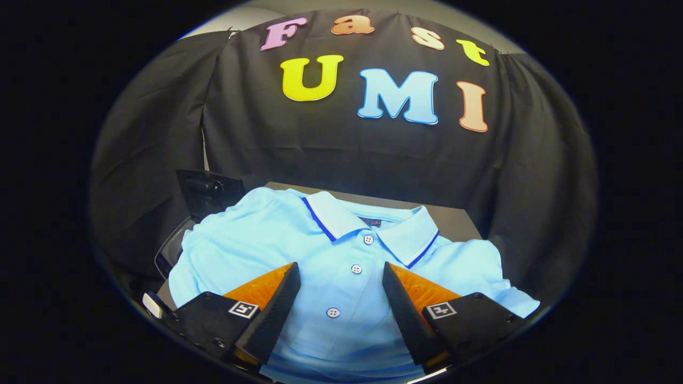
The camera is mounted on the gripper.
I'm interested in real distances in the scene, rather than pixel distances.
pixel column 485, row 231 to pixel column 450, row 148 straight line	0.516 metres.
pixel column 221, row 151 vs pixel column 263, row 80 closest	Pixel column 263, row 80.
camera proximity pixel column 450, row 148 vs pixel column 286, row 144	Pixel column 450, row 148.
